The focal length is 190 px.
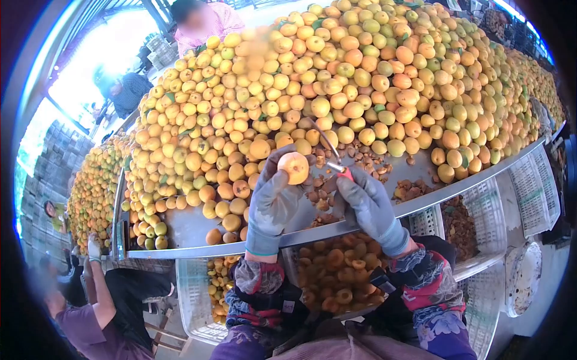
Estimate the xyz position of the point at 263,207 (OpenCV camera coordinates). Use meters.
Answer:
(-0.047, 0.036, 0.255)

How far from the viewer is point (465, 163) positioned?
0.312 m

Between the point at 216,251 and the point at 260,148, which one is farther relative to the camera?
the point at 260,148

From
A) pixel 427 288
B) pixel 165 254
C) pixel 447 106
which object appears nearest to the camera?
pixel 427 288

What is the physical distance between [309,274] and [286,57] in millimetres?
627

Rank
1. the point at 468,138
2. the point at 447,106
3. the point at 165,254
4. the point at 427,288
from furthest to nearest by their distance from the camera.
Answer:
the point at 165,254, the point at 447,106, the point at 468,138, the point at 427,288

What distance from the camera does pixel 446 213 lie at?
0.618 meters

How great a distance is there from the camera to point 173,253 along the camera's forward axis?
0.395 metres

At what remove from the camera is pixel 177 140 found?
1.574 ft

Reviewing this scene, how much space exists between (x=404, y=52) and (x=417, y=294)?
1.730 feet

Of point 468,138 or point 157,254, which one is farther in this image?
point 157,254

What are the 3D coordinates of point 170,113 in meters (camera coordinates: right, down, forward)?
(-0.382, -0.208, 0.434)

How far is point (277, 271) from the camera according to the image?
0.944 ft

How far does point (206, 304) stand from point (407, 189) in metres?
0.910

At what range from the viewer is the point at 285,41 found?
0.373m

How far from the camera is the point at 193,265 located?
671mm

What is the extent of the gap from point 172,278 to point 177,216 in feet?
2.082

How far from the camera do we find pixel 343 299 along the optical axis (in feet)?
1.447

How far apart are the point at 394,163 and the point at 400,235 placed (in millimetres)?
253

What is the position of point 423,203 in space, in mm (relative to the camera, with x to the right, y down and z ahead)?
(264, 44, 318)

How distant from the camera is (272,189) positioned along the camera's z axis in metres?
0.253

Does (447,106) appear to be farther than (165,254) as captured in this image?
No

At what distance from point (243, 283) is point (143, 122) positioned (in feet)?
2.019
